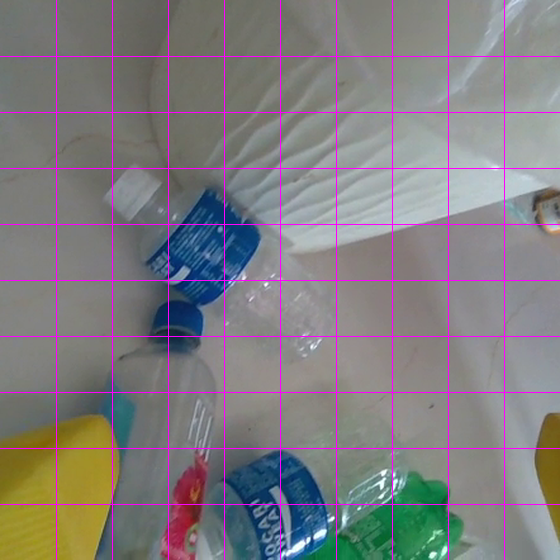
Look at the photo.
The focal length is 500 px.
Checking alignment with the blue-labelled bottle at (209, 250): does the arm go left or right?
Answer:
left
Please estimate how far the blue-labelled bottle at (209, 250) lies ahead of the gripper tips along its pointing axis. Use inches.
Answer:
7.6 in
